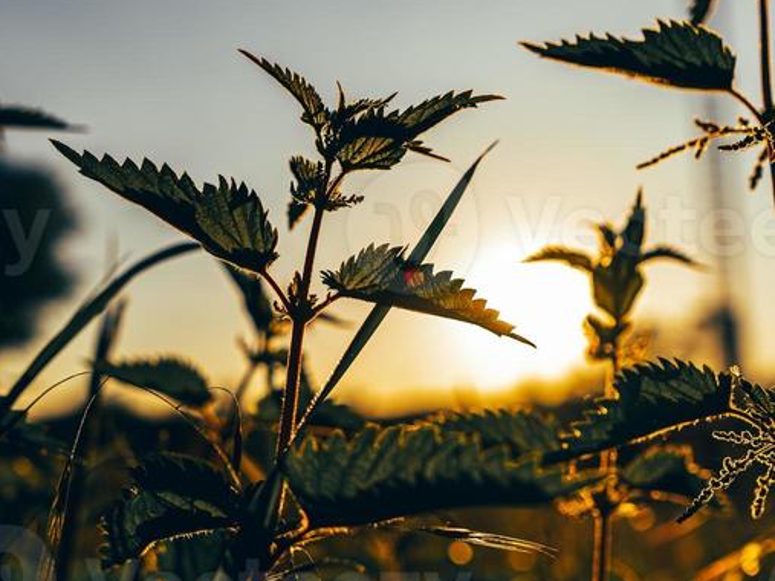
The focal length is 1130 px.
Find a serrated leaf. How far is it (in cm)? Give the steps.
Location: (408, 474)
Opposite edges: (286, 474), (570, 483)
Size in the image = sqrt((570 - 286)^2 + (483 - 474)^2) = 284 px
Actual size: about 8.4 cm
Depth = focal length * actual size / size in the image = 1130 * 8.4 / 284 = 33.4 cm
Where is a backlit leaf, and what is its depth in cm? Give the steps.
Location: (190, 207)
Opposite edges: (54, 142), (275, 246)
Size in the image = sqrt((275 - 54)^2 + (246 - 142)^2) = 244 px
Actual size: about 8.2 cm
Depth = focal length * actual size / size in the image = 1130 * 8.2 / 244 = 38.0 cm
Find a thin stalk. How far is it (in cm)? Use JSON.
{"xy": [259, 563], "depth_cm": 35.2}
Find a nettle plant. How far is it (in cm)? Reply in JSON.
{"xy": [300, 464], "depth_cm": 33.7}
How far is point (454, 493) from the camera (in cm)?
31.7
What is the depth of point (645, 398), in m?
0.385
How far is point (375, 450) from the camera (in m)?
0.339
